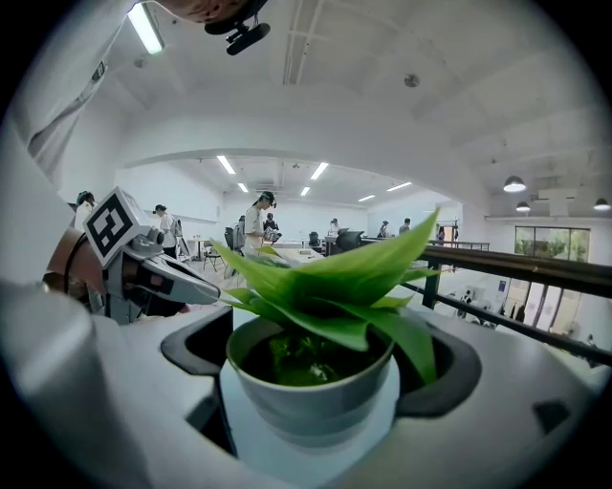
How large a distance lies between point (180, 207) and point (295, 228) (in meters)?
4.48

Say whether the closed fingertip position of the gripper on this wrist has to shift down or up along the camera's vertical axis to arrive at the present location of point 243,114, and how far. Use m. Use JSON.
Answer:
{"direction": "up", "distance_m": 1.823}

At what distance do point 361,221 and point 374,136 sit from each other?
5.00 meters

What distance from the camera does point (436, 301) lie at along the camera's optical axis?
54.2cm

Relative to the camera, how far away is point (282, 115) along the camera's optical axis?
1645 millimetres

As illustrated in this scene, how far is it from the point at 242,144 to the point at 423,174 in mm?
3320

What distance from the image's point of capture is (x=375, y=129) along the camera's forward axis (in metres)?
2.02

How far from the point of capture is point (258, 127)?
159.8 cm

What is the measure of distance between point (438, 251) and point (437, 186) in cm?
329.6

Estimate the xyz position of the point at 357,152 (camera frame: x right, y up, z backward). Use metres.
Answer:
(0.724, 1.411, -2.014)

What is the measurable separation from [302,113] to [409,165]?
2.15 metres

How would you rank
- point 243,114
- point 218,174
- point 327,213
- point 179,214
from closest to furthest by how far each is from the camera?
point 243,114 < point 179,214 < point 218,174 < point 327,213

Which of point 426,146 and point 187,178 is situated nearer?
point 426,146

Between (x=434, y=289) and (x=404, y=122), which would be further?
(x=404, y=122)

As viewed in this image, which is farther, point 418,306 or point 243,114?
point 243,114

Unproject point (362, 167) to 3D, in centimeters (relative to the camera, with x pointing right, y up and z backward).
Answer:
(84.5, 121.4, -214.5)

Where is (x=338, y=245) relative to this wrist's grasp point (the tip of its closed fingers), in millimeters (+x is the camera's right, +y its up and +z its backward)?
(258, 13, -1182)

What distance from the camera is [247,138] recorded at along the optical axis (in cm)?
159.4

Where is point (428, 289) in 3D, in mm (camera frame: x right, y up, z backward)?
(575, -237, -572)

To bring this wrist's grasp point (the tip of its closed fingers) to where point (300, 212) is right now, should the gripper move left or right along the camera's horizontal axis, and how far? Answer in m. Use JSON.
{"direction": "left", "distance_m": 0.465}

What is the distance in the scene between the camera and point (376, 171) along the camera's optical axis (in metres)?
2.24

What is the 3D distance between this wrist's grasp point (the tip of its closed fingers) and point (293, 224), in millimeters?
6395

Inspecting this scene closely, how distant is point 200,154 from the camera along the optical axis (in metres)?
1.58

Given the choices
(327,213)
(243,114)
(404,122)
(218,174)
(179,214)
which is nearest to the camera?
(243,114)

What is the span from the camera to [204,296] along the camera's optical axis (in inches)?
5.87

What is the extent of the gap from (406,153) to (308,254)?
2.68m

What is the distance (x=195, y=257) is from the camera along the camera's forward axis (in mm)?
4341
